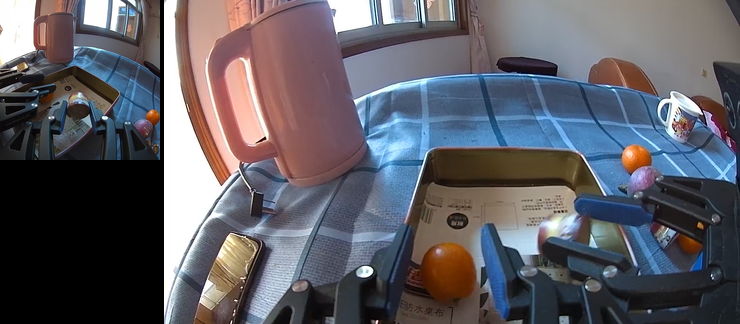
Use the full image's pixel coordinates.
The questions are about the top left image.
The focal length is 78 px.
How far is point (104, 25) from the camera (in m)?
1.043
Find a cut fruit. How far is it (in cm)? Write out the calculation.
Location: (78, 107)
Opposite edges: (67, 105), (89, 106)
Apparent size = √((89 - 67)² + (106 - 105)²) = 22 px
Actual size ≈ 2.8 cm
Distance from the camera = focal length × actual size / apparent size = 78 × 2.8 / 22 = 9.9 cm
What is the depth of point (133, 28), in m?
1.248
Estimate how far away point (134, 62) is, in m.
0.283
